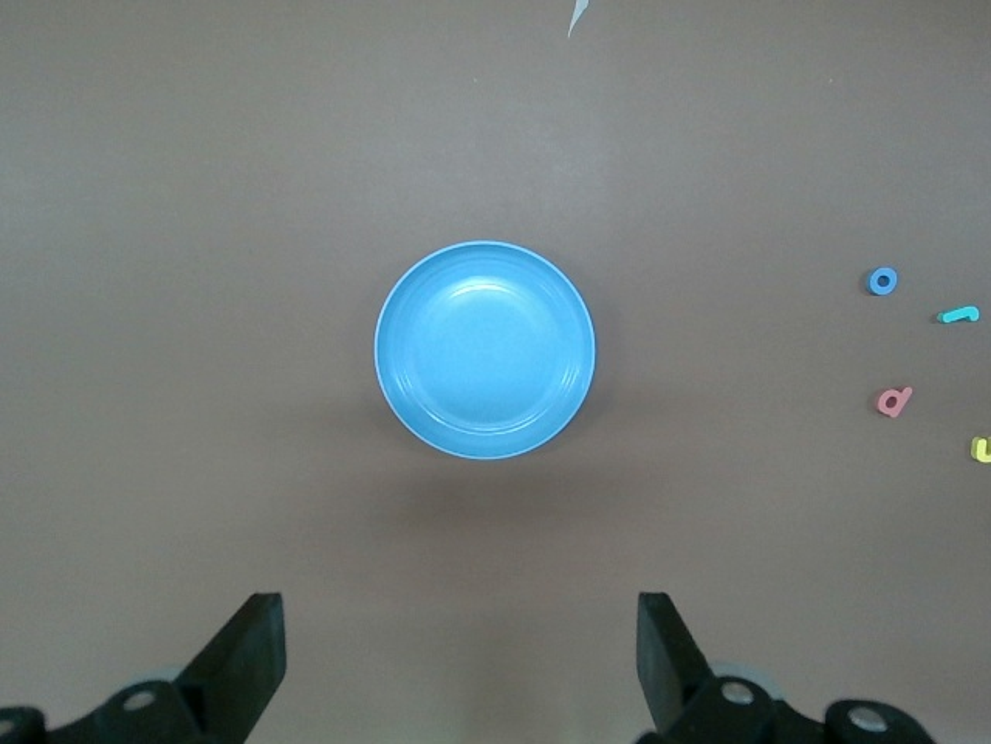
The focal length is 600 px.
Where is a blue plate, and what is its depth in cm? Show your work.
Pixel: (483, 351)
Edges: (373, 350), (595, 350)
Apparent span = 595 - 373 = 222 px
Real span ≈ 19.8 cm
Depth = focal length * real span / apparent span = 600 * 19.8 / 222 = 53.5 cm
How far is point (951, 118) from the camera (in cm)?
52.6
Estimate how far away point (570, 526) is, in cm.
59.1
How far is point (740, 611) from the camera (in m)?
0.608
